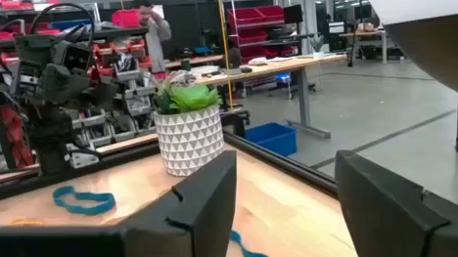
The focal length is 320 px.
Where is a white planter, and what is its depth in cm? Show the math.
Location: (190, 130)
Opposite edges: (159, 145), (223, 137)
Size in the image = sqrt((223 - 159)^2 + (145 - 137)^2) = 64 px
True size ≈ 12.2 cm
Depth = focal length * true size / size in the image = 320 * 12.2 / 64 = 61.0 cm
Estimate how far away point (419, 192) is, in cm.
7.3
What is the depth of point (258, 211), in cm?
46.3
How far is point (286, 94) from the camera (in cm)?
477.3
